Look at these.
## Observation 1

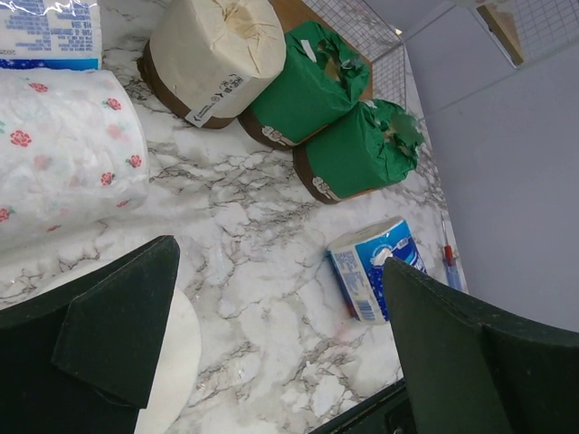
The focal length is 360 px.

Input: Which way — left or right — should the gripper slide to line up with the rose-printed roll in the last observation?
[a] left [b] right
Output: a
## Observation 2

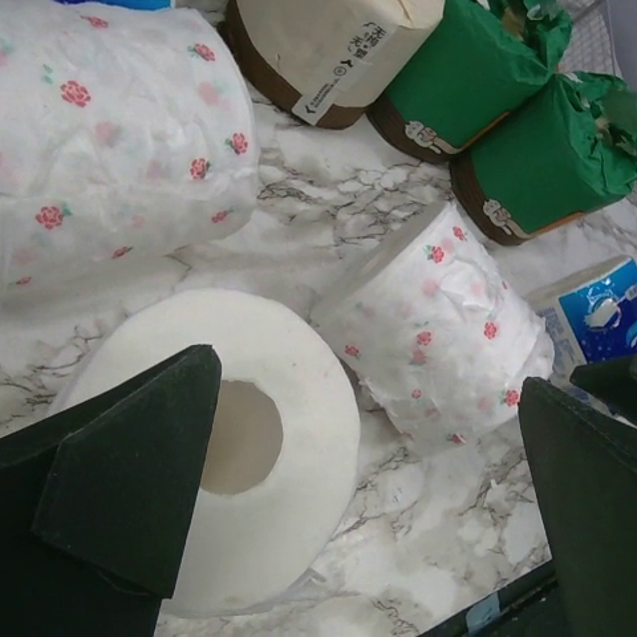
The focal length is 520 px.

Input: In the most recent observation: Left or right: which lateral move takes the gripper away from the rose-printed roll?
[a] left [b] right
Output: a
